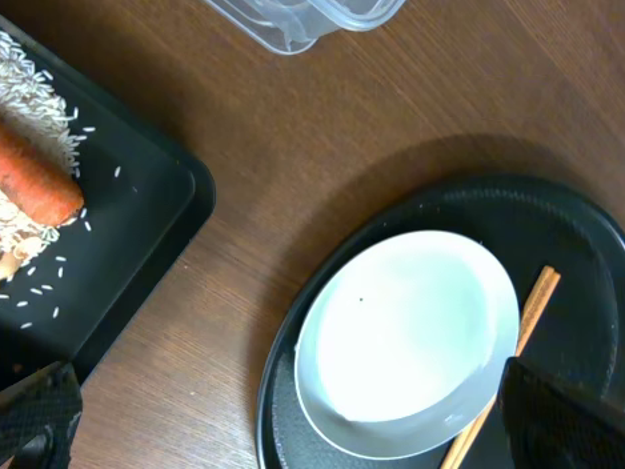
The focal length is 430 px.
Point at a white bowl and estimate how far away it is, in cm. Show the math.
Location: (405, 348)
Edge pixels: (318, 433), (493, 257)
Span in the image = √((493 − 318)² + (433 − 257)²) = 248 px
Physical span ≈ 18.9 cm
Distance from the camera = focal length × physical span ÷ span in the image = 430 × 18.9 ÷ 248 = 32.8 cm
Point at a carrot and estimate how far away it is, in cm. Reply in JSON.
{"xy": [29, 177], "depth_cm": 22.5}
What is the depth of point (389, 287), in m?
0.328
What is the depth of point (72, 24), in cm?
24.6
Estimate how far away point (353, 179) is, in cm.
30.9
